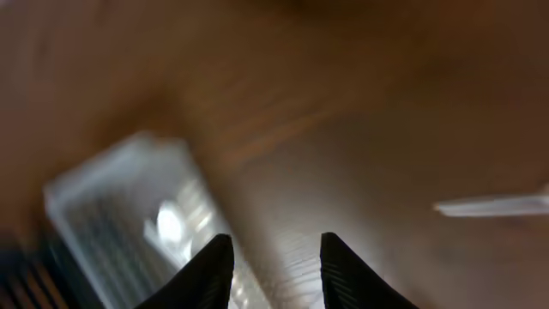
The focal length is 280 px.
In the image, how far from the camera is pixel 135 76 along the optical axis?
347mm

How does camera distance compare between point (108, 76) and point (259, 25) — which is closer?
point (259, 25)

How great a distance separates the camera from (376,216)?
1.058ft

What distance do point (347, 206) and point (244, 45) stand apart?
22.3 centimetres

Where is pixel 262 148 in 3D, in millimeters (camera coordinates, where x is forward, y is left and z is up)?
(333, 11, 6)

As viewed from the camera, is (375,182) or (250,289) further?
(250,289)

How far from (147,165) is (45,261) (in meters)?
0.19

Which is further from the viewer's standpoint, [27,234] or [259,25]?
[27,234]

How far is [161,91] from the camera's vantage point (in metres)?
0.34

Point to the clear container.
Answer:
[112, 206]

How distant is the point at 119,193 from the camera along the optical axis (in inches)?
14.08

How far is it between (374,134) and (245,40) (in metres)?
0.18

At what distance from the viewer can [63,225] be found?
28.1 centimetres

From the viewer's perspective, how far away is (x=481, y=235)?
1.011ft

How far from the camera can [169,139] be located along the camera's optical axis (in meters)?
0.35

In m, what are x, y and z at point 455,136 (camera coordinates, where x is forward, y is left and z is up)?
(0.302, -0.200, 0.018)

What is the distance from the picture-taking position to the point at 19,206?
0.39 meters

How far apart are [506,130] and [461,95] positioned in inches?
2.35
